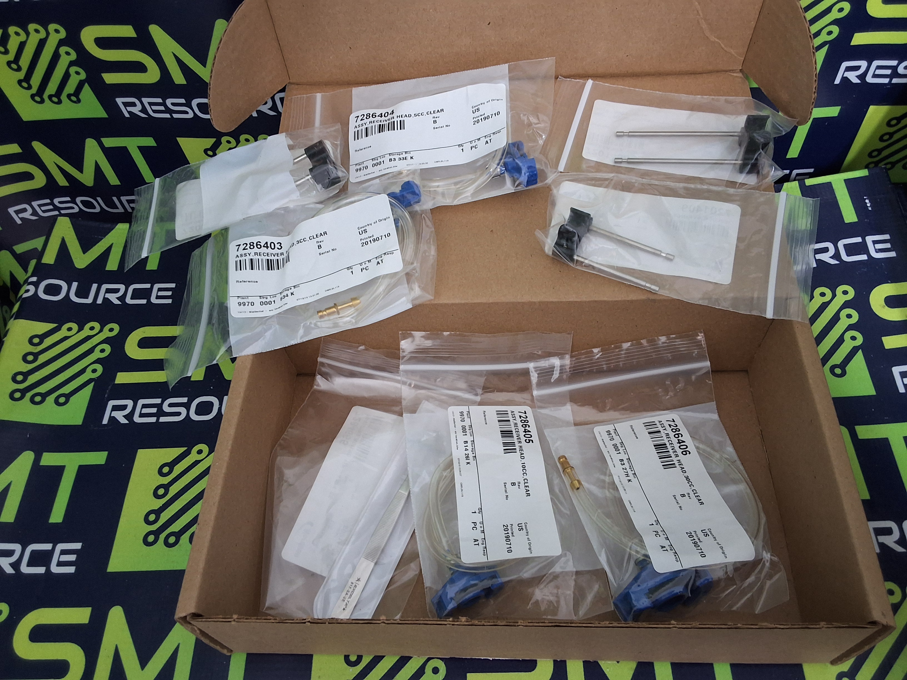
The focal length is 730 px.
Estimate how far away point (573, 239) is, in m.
0.385
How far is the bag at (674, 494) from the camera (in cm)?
39.2
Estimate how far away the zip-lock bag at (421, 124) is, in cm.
43.9
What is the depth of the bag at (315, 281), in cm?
41.0
